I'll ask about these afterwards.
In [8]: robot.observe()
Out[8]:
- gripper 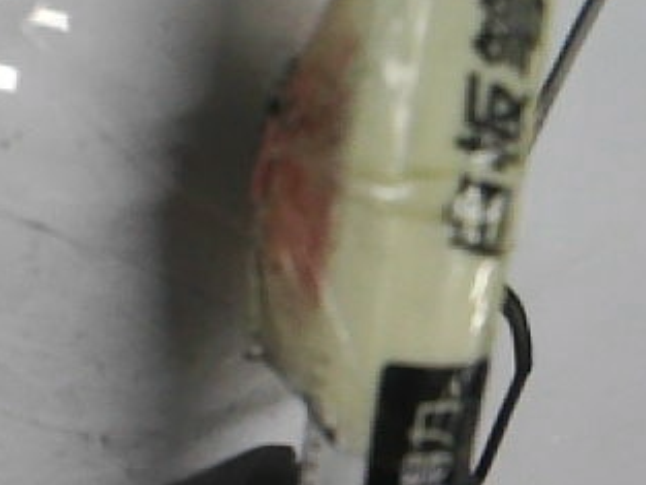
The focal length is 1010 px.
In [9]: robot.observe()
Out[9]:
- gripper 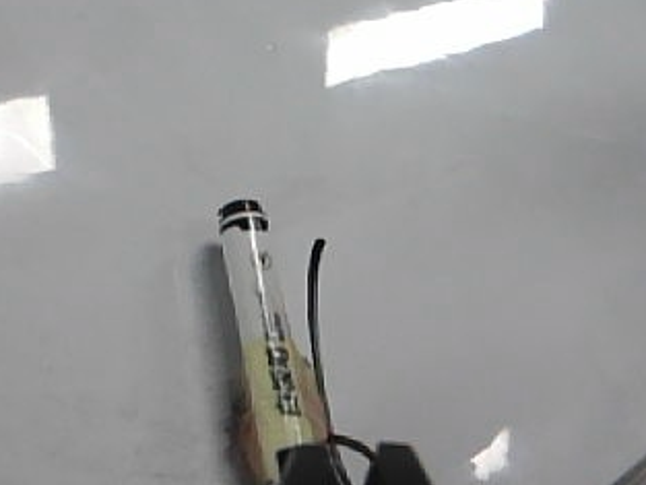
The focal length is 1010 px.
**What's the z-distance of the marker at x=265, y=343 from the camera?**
30.2 cm

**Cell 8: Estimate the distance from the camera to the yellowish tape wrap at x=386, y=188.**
10.0 cm

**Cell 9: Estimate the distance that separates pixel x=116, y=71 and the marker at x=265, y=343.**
10.3 cm

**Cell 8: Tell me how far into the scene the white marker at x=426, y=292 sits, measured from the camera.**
10.3 cm

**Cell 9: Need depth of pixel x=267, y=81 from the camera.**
36.2 cm

